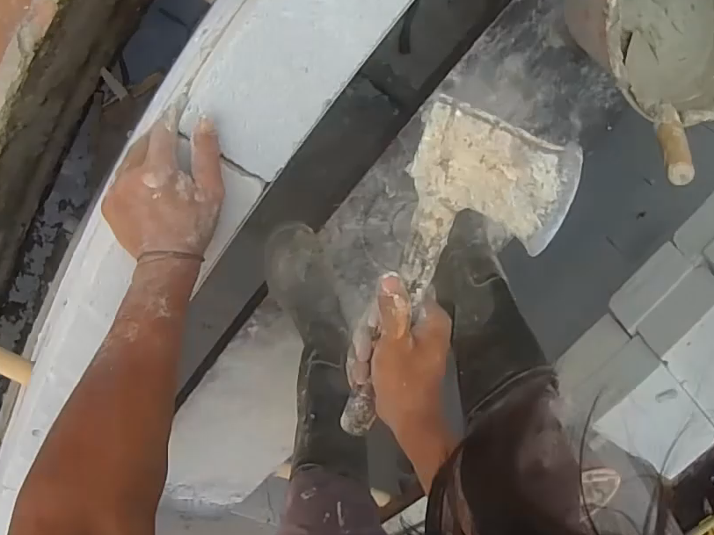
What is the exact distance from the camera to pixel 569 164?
341 millimetres

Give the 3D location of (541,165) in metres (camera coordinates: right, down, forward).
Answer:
(0.125, -0.069, 0.348)

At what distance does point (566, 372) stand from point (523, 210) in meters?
0.922

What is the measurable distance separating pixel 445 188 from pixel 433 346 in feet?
0.421

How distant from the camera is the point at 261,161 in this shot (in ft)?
1.510

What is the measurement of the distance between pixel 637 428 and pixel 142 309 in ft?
3.690

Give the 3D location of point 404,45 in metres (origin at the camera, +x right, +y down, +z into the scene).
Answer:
(0.249, -1.111, 2.545)

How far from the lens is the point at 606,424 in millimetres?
1056

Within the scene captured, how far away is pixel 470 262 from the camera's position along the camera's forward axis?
2.561ft

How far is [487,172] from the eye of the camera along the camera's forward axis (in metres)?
0.372

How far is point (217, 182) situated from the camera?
1.432 ft

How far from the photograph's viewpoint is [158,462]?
1.071 ft

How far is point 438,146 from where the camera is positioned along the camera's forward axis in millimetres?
387

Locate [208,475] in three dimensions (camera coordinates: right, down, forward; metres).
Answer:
(-0.349, 0.495, 1.190)

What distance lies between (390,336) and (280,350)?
624 mm

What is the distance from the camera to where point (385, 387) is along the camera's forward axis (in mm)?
433
